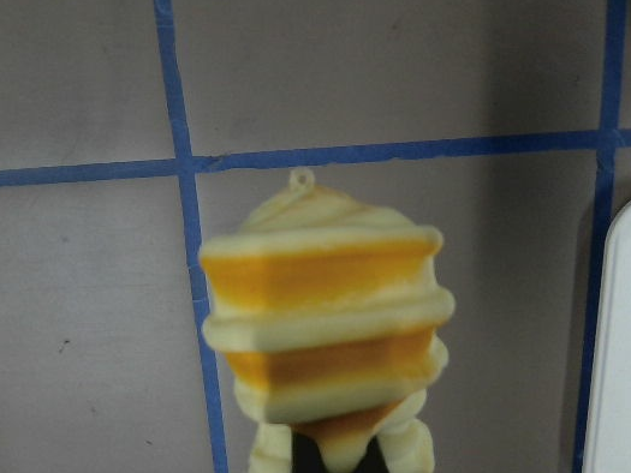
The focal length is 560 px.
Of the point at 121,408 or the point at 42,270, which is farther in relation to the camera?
the point at 121,408

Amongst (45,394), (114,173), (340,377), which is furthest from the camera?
(45,394)

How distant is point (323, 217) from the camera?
0.426 feet

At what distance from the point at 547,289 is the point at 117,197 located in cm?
26.4

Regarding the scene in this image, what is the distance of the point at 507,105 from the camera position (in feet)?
1.029

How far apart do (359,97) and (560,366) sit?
20.6 centimetres

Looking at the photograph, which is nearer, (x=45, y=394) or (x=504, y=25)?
(x=504, y=25)

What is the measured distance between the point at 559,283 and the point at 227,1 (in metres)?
0.250

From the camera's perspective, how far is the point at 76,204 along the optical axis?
0.336 meters

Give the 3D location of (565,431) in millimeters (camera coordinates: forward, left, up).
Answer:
(363, -161, -126)

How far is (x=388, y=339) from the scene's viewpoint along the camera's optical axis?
12.7 centimetres

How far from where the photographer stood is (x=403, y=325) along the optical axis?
0.412ft

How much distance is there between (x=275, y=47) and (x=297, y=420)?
9.29 inches

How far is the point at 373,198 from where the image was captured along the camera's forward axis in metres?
0.329

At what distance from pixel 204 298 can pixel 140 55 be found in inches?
5.82

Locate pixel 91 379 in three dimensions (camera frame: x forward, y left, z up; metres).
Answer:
(0.366, 0.150, -0.096)

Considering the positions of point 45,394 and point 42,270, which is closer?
point 42,270

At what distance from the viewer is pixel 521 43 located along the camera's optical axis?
0.306 meters

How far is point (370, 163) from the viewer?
324 millimetres

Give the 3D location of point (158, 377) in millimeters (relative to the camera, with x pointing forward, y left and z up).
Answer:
(363, 104, -94)

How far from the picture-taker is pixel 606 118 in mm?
314

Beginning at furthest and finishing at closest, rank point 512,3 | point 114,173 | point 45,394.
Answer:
point 45,394 > point 114,173 > point 512,3
